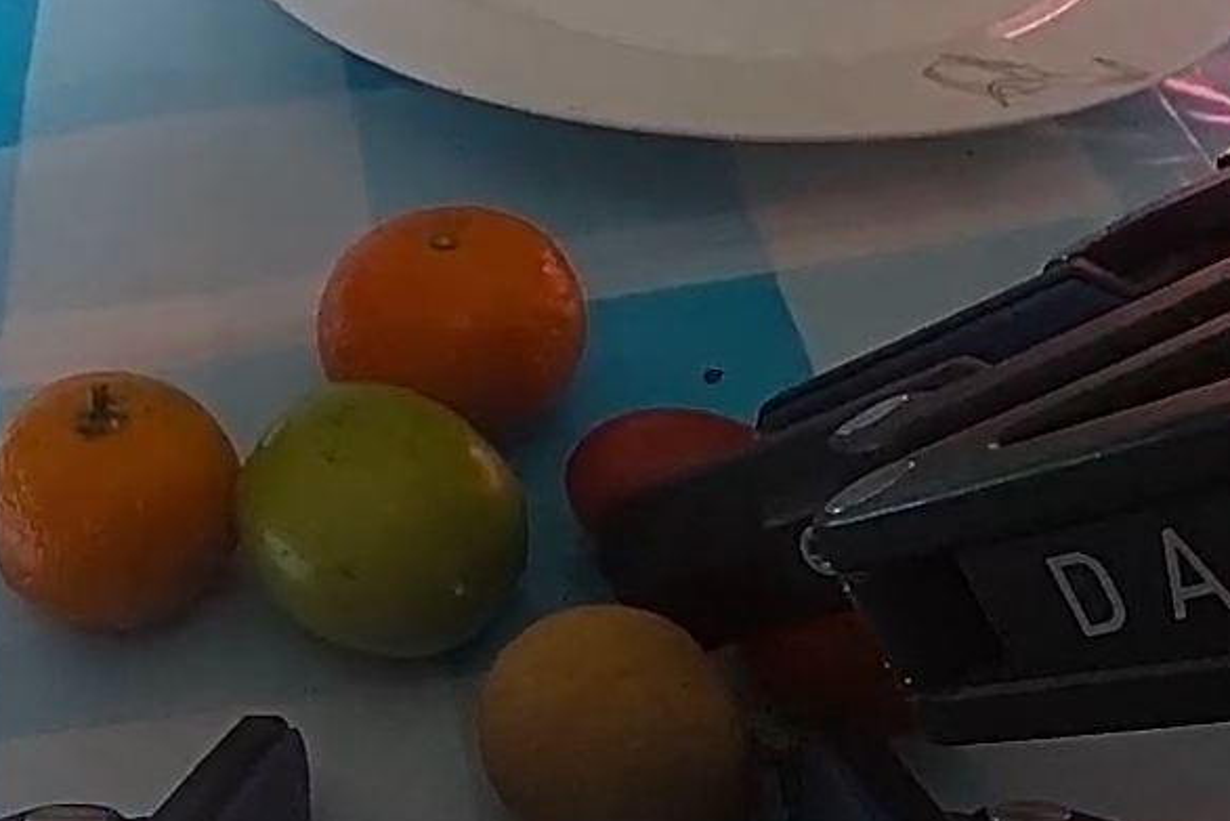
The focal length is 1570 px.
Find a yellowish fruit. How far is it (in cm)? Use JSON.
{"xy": [609, 735], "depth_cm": 14.9}
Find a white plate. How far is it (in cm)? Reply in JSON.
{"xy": [620, 5], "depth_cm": 26.4}
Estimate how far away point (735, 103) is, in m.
0.228
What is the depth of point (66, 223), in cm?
23.5
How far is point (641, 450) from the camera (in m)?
0.174
